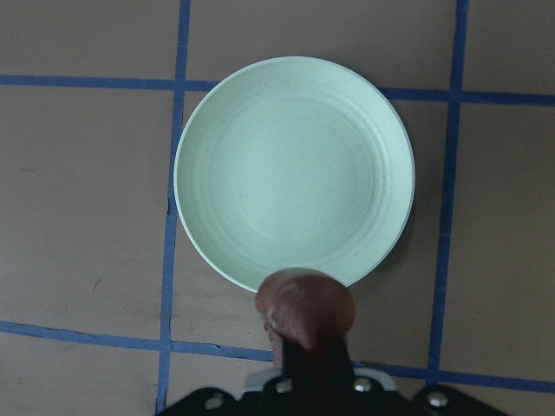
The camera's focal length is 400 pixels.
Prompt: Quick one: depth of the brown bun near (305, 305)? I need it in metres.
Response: The range from the camera to the brown bun near (305, 305) is 0.140 metres.

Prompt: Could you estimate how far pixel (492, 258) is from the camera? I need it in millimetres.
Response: Looking through the camera, pixel (492, 258) is about 341 millimetres away.

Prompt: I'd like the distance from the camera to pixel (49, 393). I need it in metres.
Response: Relative to the camera, pixel (49, 393) sits at a depth of 0.391 metres.

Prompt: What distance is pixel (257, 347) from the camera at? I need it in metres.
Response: Pixel (257, 347) appears at a camera distance of 0.367 metres.

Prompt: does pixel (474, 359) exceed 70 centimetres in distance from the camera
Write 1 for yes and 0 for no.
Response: 0

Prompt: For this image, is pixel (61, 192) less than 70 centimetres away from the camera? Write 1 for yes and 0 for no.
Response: 1

